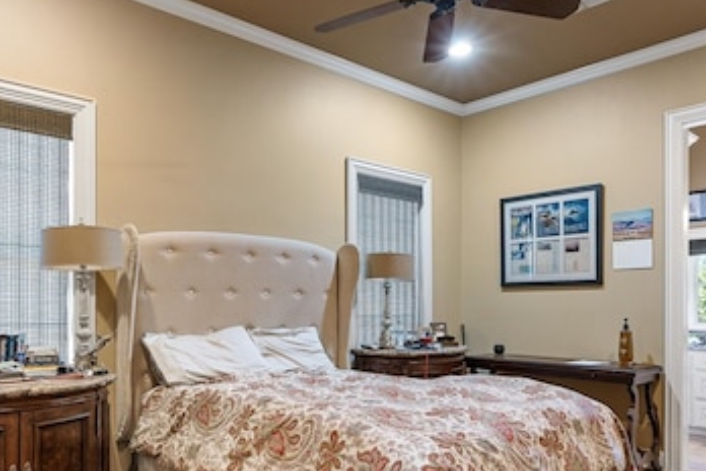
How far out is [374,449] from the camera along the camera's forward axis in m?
1.94

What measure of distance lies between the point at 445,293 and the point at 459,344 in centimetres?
48

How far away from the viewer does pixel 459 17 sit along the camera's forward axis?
4.13 meters

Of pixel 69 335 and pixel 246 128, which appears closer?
pixel 69 335

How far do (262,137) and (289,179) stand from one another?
35 centimetres

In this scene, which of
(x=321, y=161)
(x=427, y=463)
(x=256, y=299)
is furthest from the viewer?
(x=321, y=161)

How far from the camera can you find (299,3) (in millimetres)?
3957

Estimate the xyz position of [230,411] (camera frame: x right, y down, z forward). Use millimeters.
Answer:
(-556, 794, 2654)

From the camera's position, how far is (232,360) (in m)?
3.30

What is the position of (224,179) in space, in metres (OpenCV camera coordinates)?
(-0.85, -0.35, 4.03)

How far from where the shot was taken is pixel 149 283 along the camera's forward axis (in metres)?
3.41

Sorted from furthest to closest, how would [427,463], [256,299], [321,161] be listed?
1. [321,161]
2. [256,299]
3. [427,463]

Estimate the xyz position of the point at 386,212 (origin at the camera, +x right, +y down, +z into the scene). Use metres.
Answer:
(0.27, -0.18, 5.22)

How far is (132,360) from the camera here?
3.29 meters

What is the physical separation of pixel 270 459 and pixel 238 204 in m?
2.14

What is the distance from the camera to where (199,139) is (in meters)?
3.93

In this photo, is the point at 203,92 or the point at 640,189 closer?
the point at 203,92

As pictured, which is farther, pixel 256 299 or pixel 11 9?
pixel 256 299

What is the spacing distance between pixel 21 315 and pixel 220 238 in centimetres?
121

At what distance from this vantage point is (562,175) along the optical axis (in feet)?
17.1

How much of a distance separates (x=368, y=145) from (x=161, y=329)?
93.9 inches

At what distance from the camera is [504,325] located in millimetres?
5422

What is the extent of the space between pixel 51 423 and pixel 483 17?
11.4 feet
